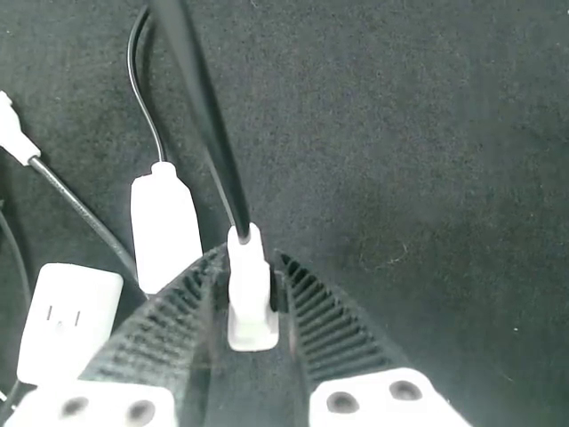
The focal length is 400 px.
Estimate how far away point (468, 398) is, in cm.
16.5
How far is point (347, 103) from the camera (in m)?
0.191
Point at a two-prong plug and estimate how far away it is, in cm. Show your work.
Position in the image: (248, 302)
Opposite edges: (228, 286), (269, 286)
Apparent span = 269 - 228 = 41 px
Physical span ≈ 1.2 cm
Distance from the camera = focal length · physical span / apparent span = 400 · 1.2 / 41 = 11.7 cm
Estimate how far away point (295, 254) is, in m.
0.181
